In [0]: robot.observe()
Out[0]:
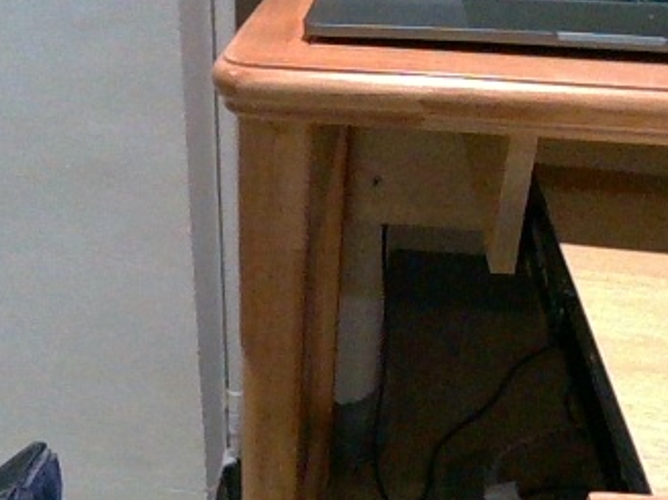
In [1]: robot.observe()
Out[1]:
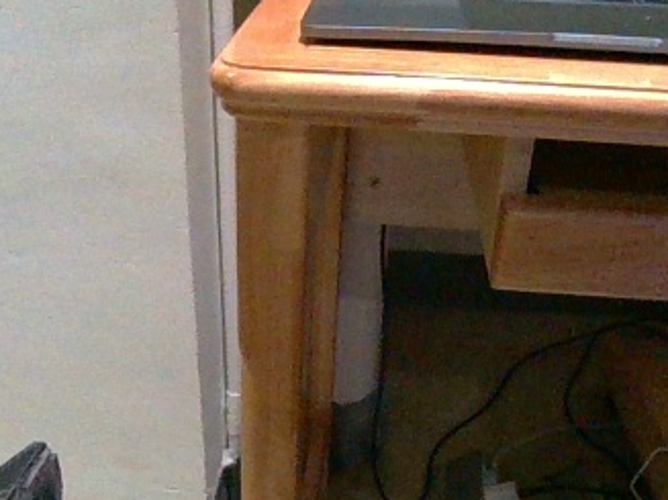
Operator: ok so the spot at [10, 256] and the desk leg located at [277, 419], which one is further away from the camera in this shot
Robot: The spot at [10, 256].
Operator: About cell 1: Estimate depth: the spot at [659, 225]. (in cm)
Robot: ~40.8 cm.
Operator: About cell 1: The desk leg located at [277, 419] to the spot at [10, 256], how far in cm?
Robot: ~42.3 cm.
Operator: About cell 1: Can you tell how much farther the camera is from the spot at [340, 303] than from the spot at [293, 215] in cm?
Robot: ~59.2 cm.
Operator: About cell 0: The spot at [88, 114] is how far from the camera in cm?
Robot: ~72.0 cm.
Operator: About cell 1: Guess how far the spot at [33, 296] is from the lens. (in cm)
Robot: ~80.5 cm.
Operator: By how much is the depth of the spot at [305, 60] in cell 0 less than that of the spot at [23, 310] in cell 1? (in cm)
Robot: 42.1 cm.
